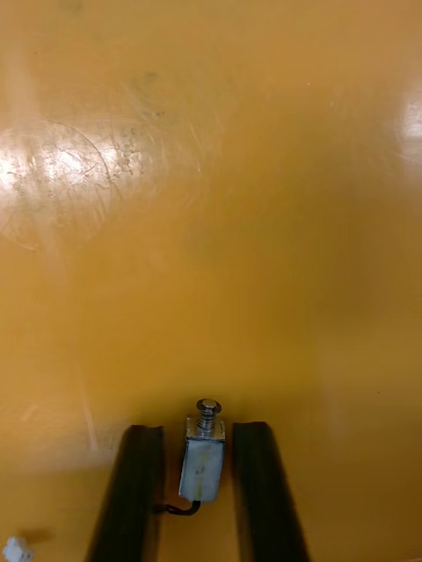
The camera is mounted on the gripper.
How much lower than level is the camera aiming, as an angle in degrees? ~76 deg
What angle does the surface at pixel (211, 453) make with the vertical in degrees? ~86 deg
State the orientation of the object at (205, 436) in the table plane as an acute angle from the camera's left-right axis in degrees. ~83 deg
